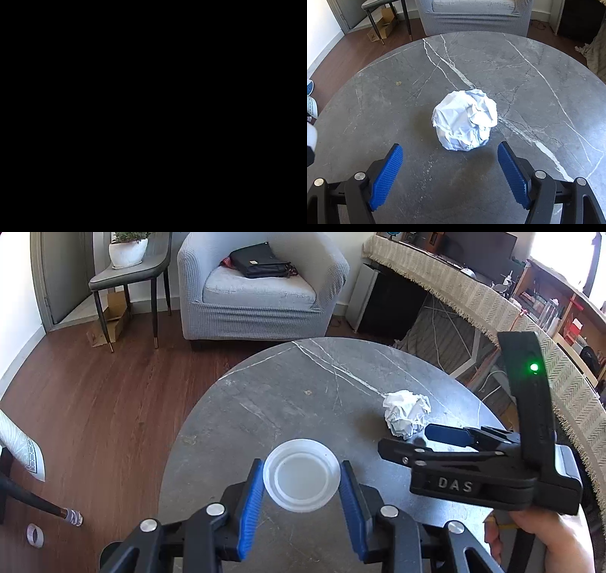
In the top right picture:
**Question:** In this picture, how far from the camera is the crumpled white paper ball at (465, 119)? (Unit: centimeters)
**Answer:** Approx. 10.4 centimeters

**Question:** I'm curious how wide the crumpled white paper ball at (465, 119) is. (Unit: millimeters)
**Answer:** Approx. 49 millimeters

